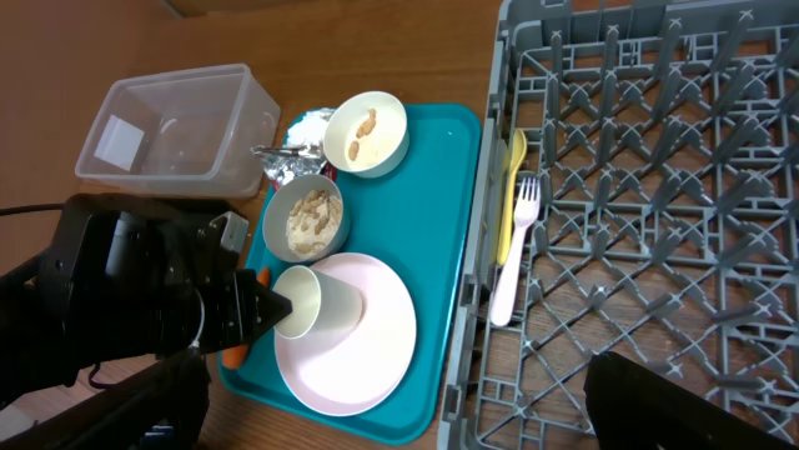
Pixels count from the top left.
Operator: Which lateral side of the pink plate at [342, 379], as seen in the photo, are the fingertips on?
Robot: right
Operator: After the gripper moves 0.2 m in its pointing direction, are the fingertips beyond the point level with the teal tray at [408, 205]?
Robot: no
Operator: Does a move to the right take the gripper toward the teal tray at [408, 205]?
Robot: yes
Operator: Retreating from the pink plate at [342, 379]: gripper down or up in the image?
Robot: up
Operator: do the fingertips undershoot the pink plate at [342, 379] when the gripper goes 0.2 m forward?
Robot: yes
